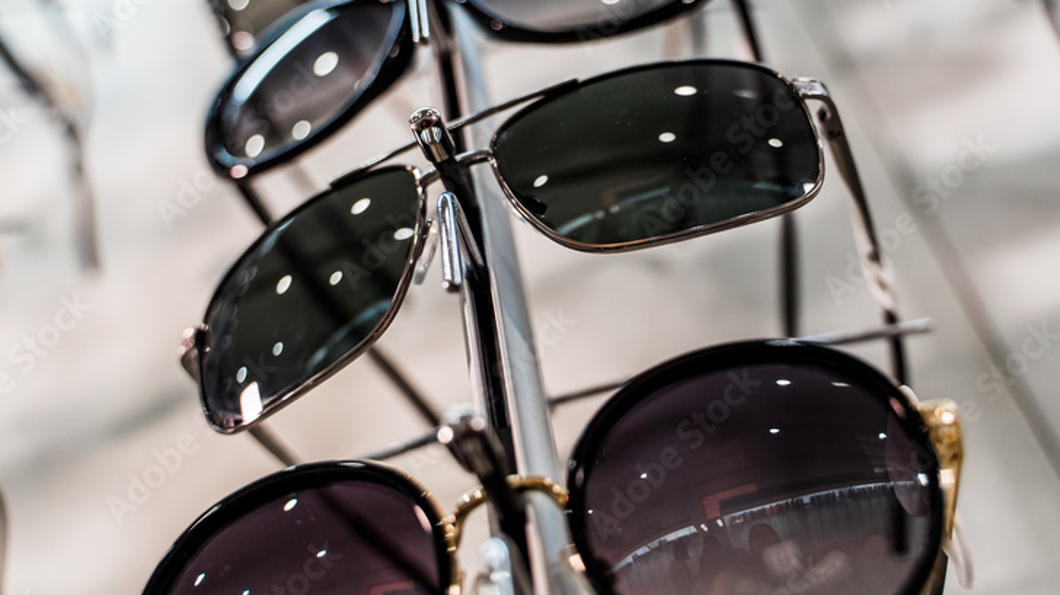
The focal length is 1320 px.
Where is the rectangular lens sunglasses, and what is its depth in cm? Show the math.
Location: (551, 182)
Opposite edges: (184, 357), (830, 106)
Size in the image = sqrt((830 - 184)^2 + (357 - 106)^2) = 693 px
Real size: about 13.0 cm
Depth = focal length * real size / size in the image = 1320 * 13.0 / 693 = 24.8 cm
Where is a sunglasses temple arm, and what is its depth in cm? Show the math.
Location: (861, 220)
Opposite edges: (814, 80), (907, 380)
Size in the image = sqrt((907 - 814)^2 + (380 - 80)^2) = 314 px
Real size: about 6.5 cm
Depth = focal length * real size / size in the image = 1320 * 6.5 / 314 = 27.3 cm
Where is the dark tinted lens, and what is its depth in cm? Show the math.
Location: (757, 508)
Opposite edges: (571, 508), (938, 511)
Size in the image = sqrt((938 - 571)^2 + (511 - 508)^2) = 367 px
Real size: about 5.8 cm
Depth = focal length * real size / size in the image = 1320 * 5.8 / 367 = 20.9 cm
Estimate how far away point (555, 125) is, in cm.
25.4
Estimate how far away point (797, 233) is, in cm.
33.5
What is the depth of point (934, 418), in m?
0.211
